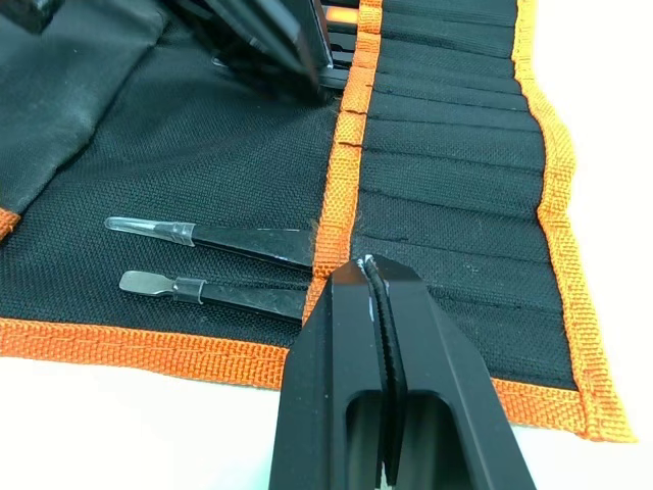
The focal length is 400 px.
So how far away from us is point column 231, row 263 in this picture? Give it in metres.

0.110 m

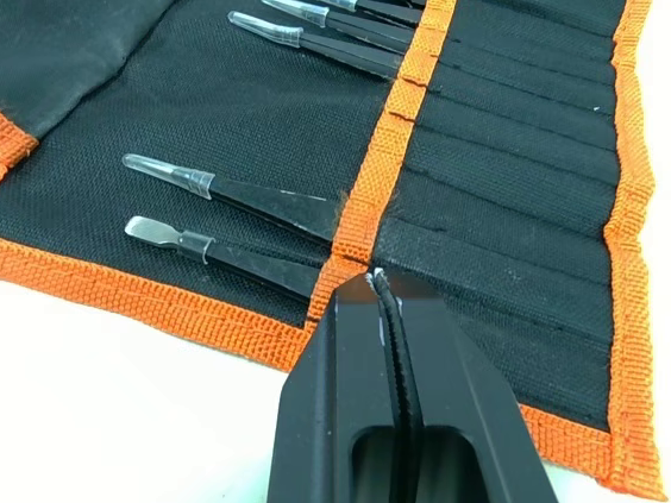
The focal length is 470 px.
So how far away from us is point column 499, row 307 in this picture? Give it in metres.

0.102 m

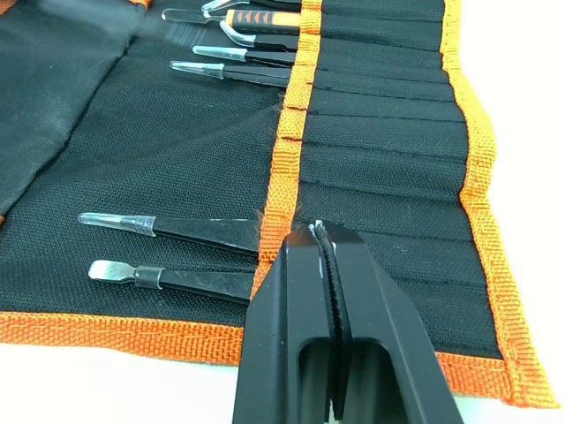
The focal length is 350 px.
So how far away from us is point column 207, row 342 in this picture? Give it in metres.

0.092 m

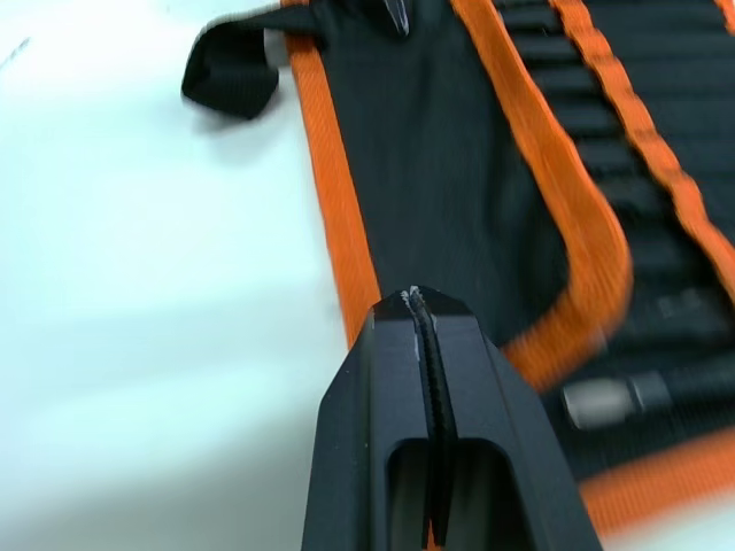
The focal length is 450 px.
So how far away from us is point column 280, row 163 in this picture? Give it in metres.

0.136 m

